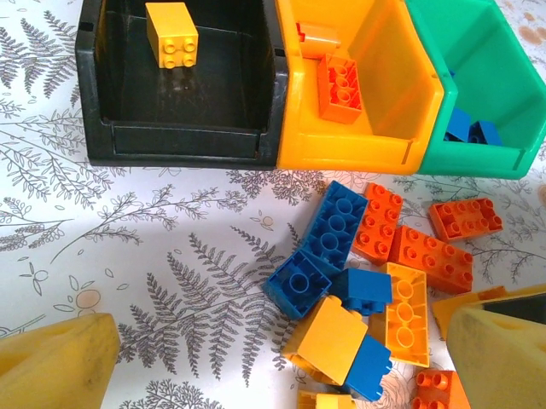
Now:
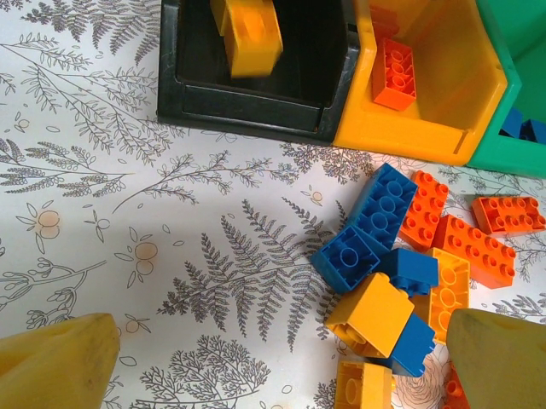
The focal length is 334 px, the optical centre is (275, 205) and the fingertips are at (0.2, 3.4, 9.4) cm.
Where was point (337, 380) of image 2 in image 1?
out of view
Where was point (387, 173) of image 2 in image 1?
[336, 191]
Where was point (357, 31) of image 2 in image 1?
[285, 55]
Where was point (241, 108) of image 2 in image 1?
[175, 143]
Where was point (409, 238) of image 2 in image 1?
[365, 253]
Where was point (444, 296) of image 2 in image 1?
[401, 311]
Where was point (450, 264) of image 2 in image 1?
[406, 277]
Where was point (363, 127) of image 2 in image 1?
[304, 148]
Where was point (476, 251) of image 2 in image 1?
[432, 261]
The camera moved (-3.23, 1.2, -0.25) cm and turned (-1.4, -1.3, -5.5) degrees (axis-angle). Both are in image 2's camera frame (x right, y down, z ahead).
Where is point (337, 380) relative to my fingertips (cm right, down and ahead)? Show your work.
Same point in image 1: out of view, so can't triangulate
Estimated depth ≈ 20.3 cm
Right of the camera ≈ 3.8 cm
Down from the camera ≈ 10.8 cm
From the fingertips = (right, down, depth) − fingertips = (3.8, 10.8, 20.3) − (0.2, 3.4, 9.4) = (3.6, 7.4, 10.9) cm
Is that point where the fingertips would close? no
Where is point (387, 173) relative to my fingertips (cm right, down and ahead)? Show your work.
Same point in image 1: (336, 191)
Lens distortion: small
Without the rotation = (336, 191) rotated by (1.4, 1.3, 5.5) degrees = (345, 189)
Parallax in x = 345 − 387 = -42 px
Pixels from centre = 345 − 275 = 70 px
Depth = (focal length × move right − pixels from centre × move ahead) ÷ parallax = (334 × (-3.23) − 70 × (-0.25)) ÷ (-42) = (-1078.82 − (-17.5)) ÷ (-42) = -1061.32 ÷ (-42) = 25.3 cm
Right of the camera = (x − centre x) × depth ÷ focal length = (387 − 275) × 25.3 ÷ 334 = 8.5 cm
Down from the camera = (y − centre y) × depth ÷ focal length = (173 − 205) × 25.3 ÷ 334 = -2.4 cm
From the fingertips = (right, down, depth) − fingertips = (8.5, -2.4, 25.3) − (0.2, 3.4, 9.4) = (8.3, -5.8, 15.9) cm
Is that point where the fingertips would close? no
